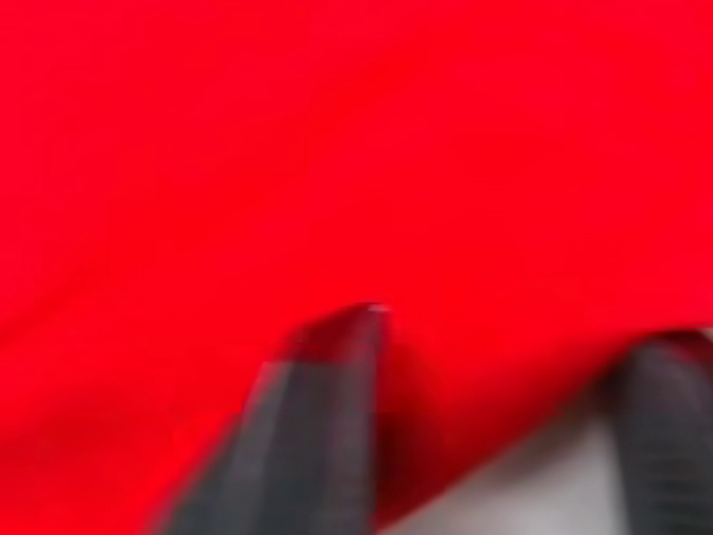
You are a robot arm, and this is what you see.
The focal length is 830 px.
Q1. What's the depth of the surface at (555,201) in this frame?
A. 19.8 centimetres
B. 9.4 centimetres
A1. B

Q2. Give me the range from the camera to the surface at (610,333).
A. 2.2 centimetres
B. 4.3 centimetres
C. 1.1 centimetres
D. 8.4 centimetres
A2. D

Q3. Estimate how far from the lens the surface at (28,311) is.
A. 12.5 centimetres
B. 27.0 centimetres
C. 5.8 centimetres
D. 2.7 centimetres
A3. A

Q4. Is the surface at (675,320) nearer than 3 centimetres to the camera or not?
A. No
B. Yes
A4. A

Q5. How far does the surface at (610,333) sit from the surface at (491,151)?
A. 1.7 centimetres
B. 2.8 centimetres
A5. B

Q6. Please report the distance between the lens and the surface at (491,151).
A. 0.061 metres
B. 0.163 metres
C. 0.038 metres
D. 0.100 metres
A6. D

